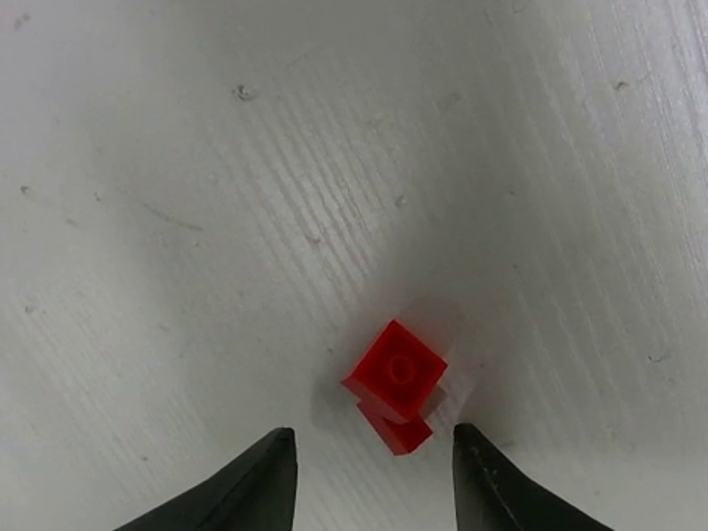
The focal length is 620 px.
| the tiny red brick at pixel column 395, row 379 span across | 17 millimetres |
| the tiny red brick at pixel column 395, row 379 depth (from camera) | 141 millimetres |
